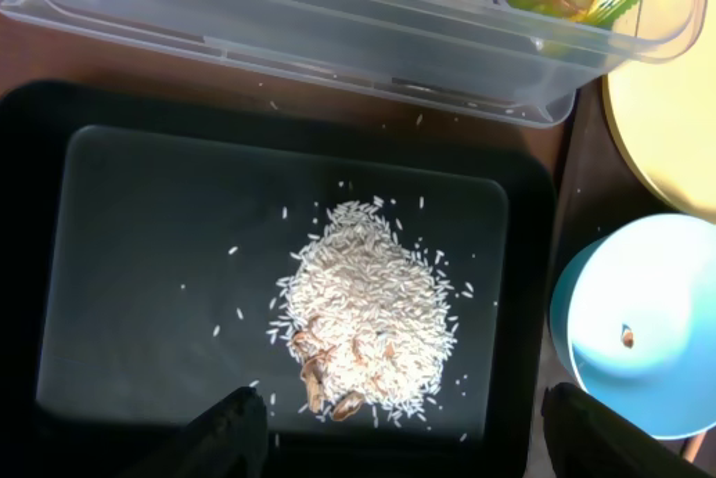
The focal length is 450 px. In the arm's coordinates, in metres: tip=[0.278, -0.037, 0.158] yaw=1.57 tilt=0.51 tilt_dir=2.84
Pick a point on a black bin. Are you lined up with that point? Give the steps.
Black bin: at (17, 251)
Spot straight below the gripper: (350, 317)
Error right in the image ~ -0.162 m
Error up in the image ~ 0.034 m
Image right, in the arm's axes = (cos(yaw), sin(yaw)) = (cos(1.57), sin(1.57)) = (0.001, 1.000)
Image up, in the arm's axes = (-sin(yaw), cos(yaw)) = (-1.000, 0.001)
Move = error right * image right + error up * image up = -0.162 * (0.001, 1.000) + 0.034 * (-1.000, 0.001) = (-0.034, -0.162) m
Target = tip + move = (0.278, -0.037) + (-0.034, -0.162) = (0.244, -0.199) m
Distance to move = sqrt((-0.034)**2 + (-0.162)**2) = 0.166 m
Lined up (within 0.02 m)? 0.166 >= 0.02, so no
